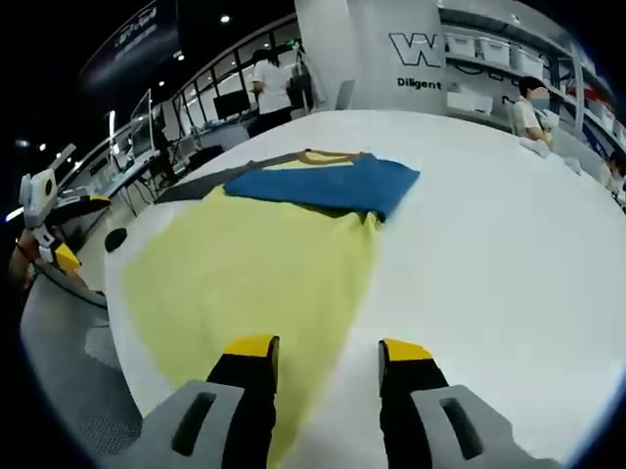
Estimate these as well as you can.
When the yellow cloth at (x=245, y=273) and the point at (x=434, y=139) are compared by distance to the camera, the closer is the yellow cloth at (x=245, y=273).
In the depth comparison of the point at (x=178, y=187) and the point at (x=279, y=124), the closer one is the point at (x=178, y=187).
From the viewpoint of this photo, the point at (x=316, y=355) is 0.126 m away.
